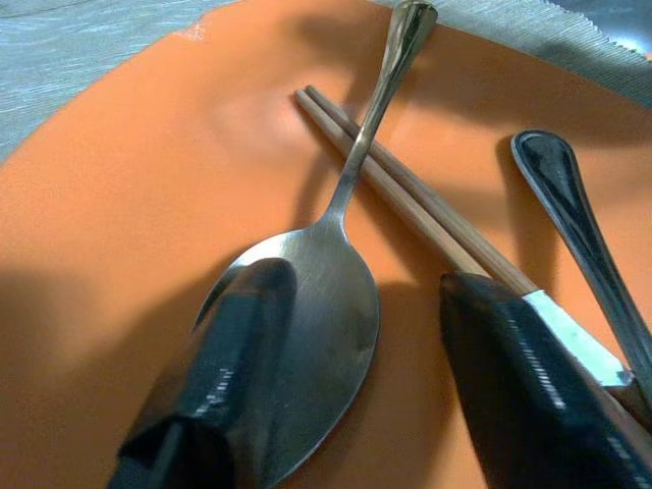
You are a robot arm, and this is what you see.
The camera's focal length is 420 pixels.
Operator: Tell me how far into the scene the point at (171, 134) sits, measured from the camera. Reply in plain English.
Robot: Looks like 13.9 centimetres.
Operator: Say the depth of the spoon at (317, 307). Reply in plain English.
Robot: Approximately 10.8 centimetres.
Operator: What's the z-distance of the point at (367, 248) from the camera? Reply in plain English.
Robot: Depth: 11.7 centimetres.
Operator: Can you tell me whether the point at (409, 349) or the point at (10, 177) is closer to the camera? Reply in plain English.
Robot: The point at (409, 349) is the nearer one.
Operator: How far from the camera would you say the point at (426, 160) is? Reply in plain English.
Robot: Its depth is about 14.0 centimetres.
